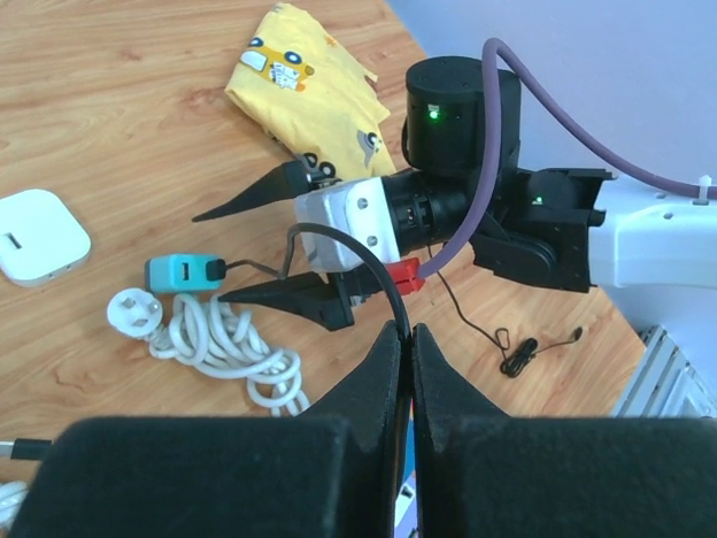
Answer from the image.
(1) The arm must reach the blue cube socket, starting from the white square adapter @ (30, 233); which direction across the image is that, left or right?
Solution: Right
(2) Does moving the blue cube socket leftward, as the camera sees it, eat into the gap between it and the white square adapter?
Solution: Yes
